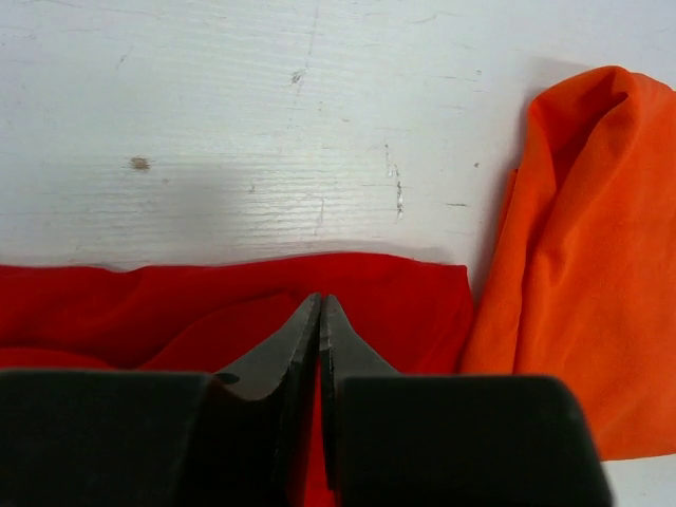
Q: Where along the depth axis is the surface at (621, 184), counting from the camera in inches? A rough figure will do.
A: 8 in.
Q: What is the Euclidean distance between the surface at (293, 61) and the surface at (416, 323) in inches? A rough figure will do.
A: 5 in.
Q: What's the depth of the surface at (416, 323) in this frame in inches? A rough figure will do.
A: 8 in.
Q: For this photo, is the surface at (429, 76) or the surface at (167, 343) closer to the camera?
A: The surface at (167, 343).
Q: How far off is the surface at (290, 353) from the surface at (594, 53) in inches? A rough figure will do.
A: 9 in.
Q: Need the camera-distance difference: the surface at (594, 53) minus the surface at (293, 61). In inches, please. A rough figure will do.
A: 2 in.
Q: How far is the surface at (429, 76) to the surface at (167, 343) in inches? A rough figure will do.
A: 6 in.
Q: Distance of the surface at (290, 353) from camera < 8 in?
A: Yes.
